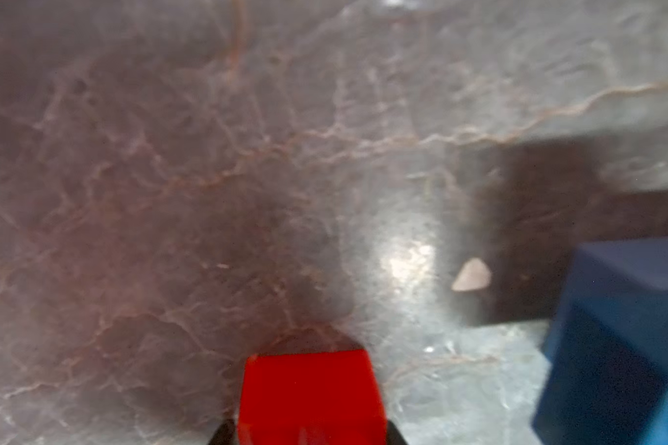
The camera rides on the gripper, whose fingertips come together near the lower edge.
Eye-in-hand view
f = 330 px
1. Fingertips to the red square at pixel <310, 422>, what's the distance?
1.2 inches
